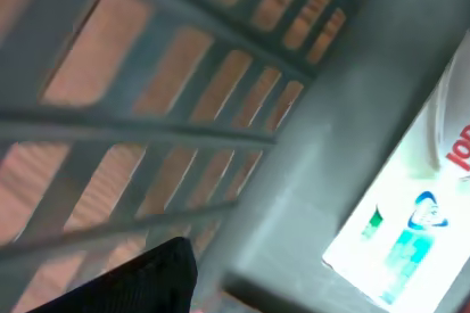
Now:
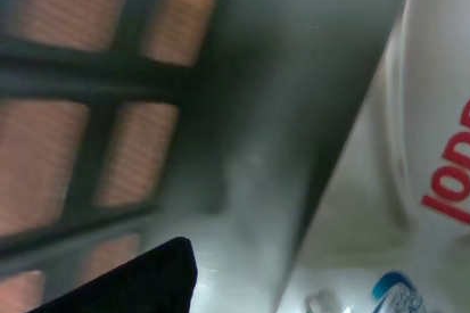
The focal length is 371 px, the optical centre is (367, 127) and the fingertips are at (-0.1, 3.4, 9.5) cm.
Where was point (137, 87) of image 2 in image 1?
[282, 60]
